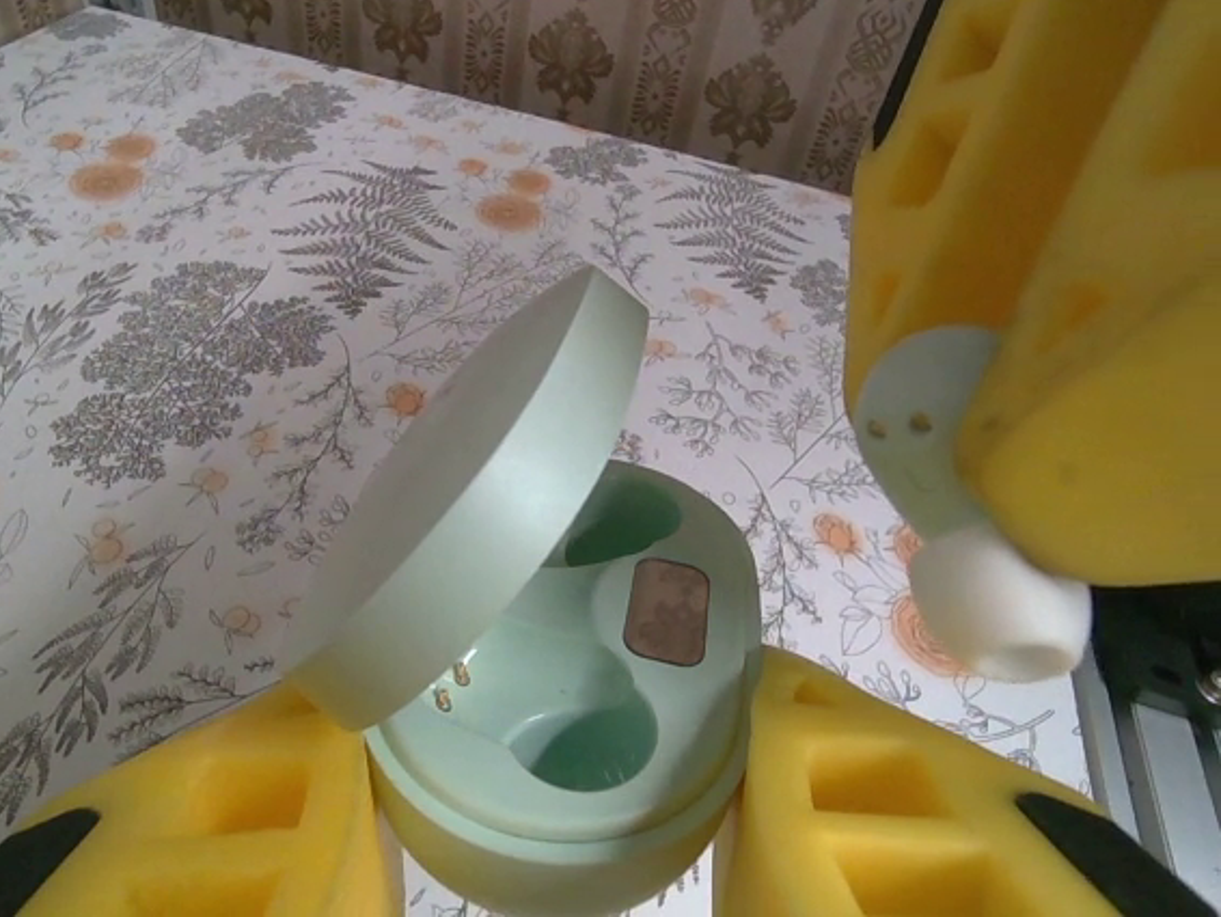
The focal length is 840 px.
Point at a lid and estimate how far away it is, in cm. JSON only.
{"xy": [488, 508], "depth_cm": 6.0}
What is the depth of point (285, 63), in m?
0.631
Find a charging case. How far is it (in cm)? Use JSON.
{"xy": [488, 788], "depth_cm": 7.0}
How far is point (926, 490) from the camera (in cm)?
6.4
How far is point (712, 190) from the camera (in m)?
0.570
